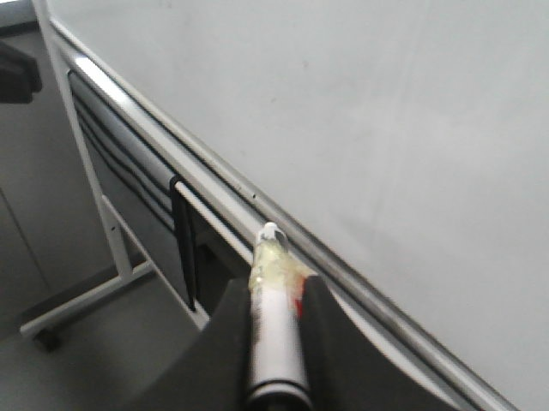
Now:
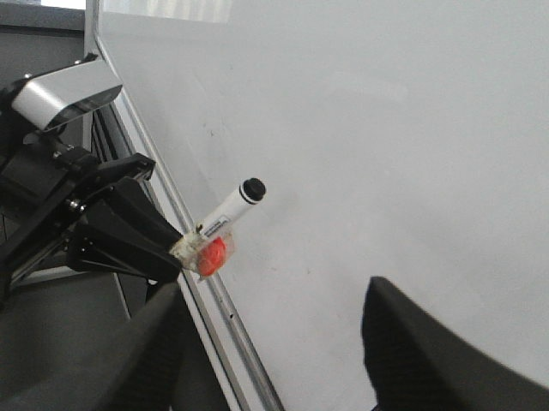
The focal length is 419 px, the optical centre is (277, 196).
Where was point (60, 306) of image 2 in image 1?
[115, 318]
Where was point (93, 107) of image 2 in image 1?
moved
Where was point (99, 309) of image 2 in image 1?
[153, 309]
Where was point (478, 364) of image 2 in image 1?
on the gripper
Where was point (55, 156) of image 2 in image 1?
moved
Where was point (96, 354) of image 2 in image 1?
on the gripper
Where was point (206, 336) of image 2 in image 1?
[242, 244]
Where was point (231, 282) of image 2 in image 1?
[241, 160]
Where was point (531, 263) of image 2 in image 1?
out of view
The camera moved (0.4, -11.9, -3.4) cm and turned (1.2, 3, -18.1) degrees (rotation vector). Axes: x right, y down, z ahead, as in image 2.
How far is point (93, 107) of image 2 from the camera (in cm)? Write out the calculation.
Same point in image 1: it moved, so can't triangulate
Estimated depth ≈ 26.6 cm
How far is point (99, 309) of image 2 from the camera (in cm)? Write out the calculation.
Same point in image 1: (153, 309)
Lens distortion: small
With the camera's turn undone = (153, 309) rotated by (-1.2, -3, 18.1) degrees = (97, 272)
Disparity in y = 272 - 309 = -37 px
Pixels from centre = 272 - 196 = 76 px
Depth = (focal length × move down - pixels from centre × move ahead) / disparity = (419 × (-11.9) - 76 × (-3.4)) / (-37) = (-4986.1 - (-258.4)) / (-37) = -4727.7 / (-37) = 127.8 cm
